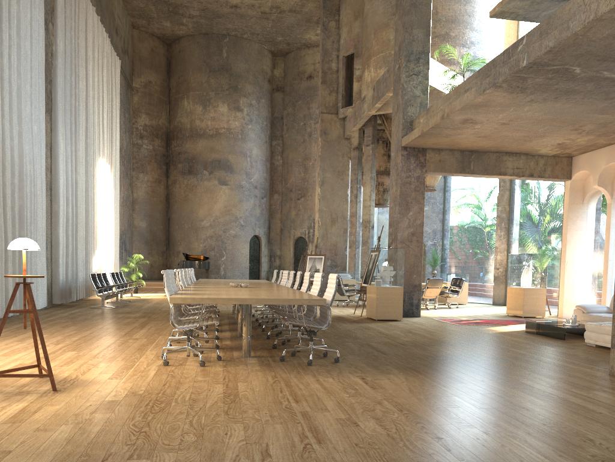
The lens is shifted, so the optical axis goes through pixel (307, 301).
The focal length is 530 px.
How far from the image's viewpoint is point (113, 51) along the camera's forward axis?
18756 mm

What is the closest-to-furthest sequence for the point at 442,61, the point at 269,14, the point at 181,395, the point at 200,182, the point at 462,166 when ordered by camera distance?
the point at 181,395
the point at 462,166
the point at 442,61
the point at 269,14
the point at 200,182

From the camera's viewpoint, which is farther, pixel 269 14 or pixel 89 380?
pixel 269 14

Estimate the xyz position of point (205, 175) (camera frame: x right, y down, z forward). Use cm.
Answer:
(-472, -582, 2432)

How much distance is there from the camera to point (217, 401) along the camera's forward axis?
166 inches

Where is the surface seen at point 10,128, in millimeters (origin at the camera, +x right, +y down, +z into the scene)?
(-5472, -3202, 9725)

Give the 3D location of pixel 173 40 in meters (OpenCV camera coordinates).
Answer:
(-6.27, -12.25, 24.67)

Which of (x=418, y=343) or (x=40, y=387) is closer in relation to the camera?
(x=40, y=387)

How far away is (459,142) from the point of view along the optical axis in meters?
11.4

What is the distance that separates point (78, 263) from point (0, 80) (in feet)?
19.5

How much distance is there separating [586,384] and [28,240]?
5321mm

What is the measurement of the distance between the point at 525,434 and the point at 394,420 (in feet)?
2.89

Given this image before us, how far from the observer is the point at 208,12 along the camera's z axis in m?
21.9

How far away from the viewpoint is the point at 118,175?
19769 mm

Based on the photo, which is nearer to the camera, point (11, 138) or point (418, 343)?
point (418, 343)

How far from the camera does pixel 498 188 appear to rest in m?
21.9

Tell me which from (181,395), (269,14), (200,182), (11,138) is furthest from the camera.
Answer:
(200,182)

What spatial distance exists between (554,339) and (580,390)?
13.3 ft

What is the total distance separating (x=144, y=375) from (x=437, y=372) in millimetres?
3027

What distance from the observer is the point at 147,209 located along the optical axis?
24.5 m

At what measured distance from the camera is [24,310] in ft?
14.7

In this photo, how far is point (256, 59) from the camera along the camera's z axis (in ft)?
81.3

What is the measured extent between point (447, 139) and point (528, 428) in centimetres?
875
